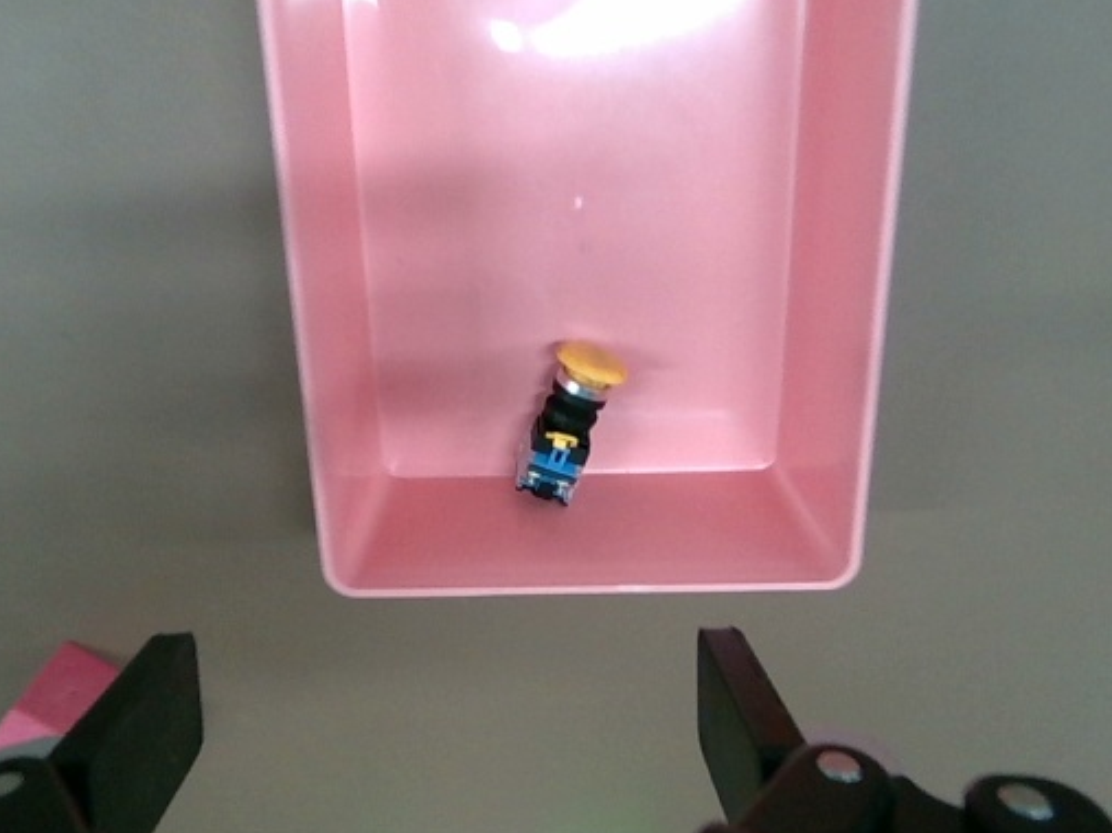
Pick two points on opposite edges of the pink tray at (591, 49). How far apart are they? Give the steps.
Real span ≈ 24.1 cm
Edge pixels: (281, 201), (893, 201)
Apparent span = 893 − 281 = 612 px
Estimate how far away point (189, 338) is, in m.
0.46
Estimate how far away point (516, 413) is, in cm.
46.8
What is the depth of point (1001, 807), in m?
0.10
